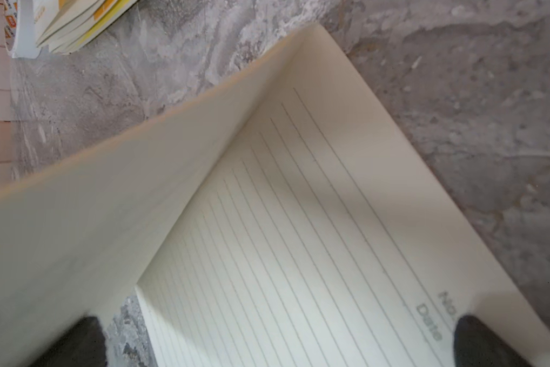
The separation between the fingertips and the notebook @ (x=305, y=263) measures 4.2 cm.
